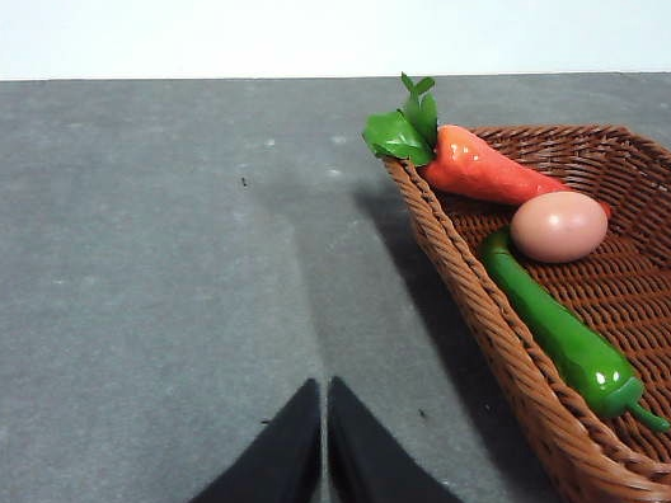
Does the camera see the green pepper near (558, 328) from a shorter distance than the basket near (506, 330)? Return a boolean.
false
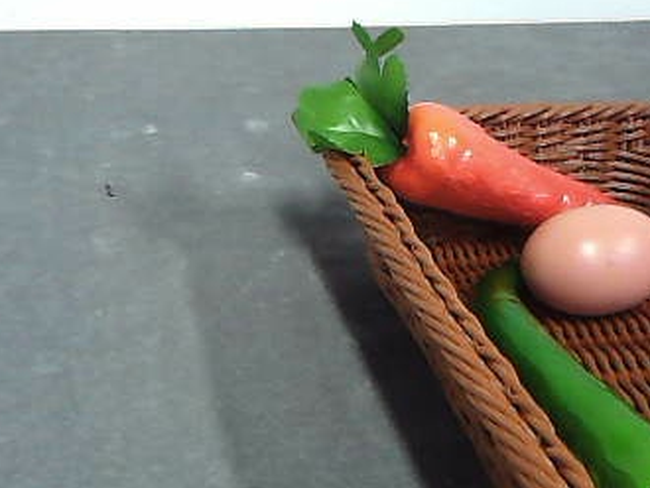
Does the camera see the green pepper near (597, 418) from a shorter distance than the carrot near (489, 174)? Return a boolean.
true
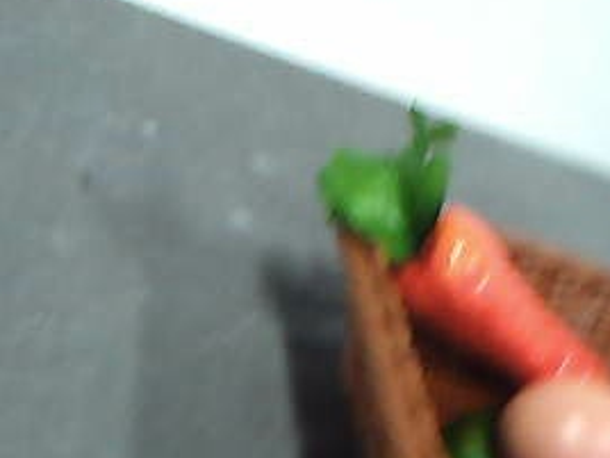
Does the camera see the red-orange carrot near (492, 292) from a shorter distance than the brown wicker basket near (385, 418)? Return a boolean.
false
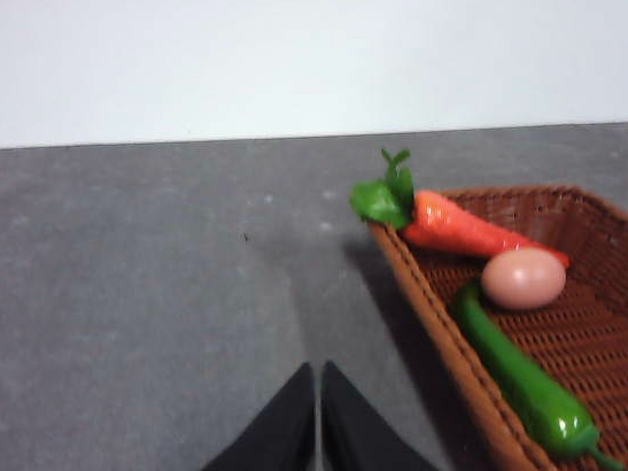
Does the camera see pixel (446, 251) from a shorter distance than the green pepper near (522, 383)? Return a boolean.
false
